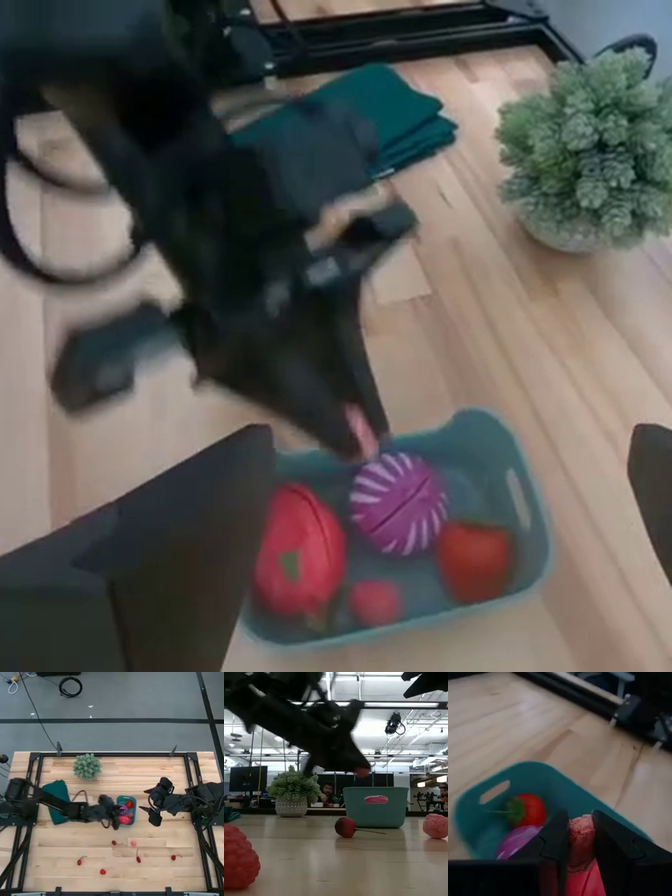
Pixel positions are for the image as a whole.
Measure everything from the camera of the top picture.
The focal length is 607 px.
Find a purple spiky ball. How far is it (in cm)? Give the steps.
Pixel: (400, 503)
Opposite edges: (398, 452), (398, 555)
Span in the image = 555 - 452 = 103 px
True span ~ 5.3 cm
Distance from the camera = focal length * true span / span in the image = 607 * 5.3 / 103 = 31.2 cm
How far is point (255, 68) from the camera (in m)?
0.581
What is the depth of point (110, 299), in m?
0.434
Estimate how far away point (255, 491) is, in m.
0.094
